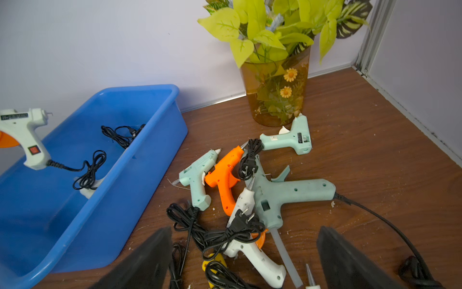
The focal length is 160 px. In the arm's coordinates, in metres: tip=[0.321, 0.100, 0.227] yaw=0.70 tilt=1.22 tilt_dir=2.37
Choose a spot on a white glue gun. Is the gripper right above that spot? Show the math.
White glue gun: pixel (252, 252)
Where the gripper would land: (276, 278)
Gap right in the image ≈ -0.032 m
Gap up in the image ≈ 0.029 m
Image right, in the arm's axes = (cos(yaw), sin(yaw)) = (cos(0.70), sin(0.70)) = (0.765, 0.644)
Image up, in the arm's axes = (-sin(yaw), cos(yaw)) = (-0.644, 0.765)
Move = gap right × image right + gap up × image up = -0.032 × (0.765, 0.644) + 0.029 × (-0.644, 0.765) = (-0.043, 0.002) m
New position = tip + move = (0.321, 0.100) + (-0.043, 0.002) = (0.278, 0.102) m
Length of the move = √((-0.043)² + 0.002²) = 0.043 m
Lined up (within 0.02 m)? 0.043 ≥ 0.02, so no
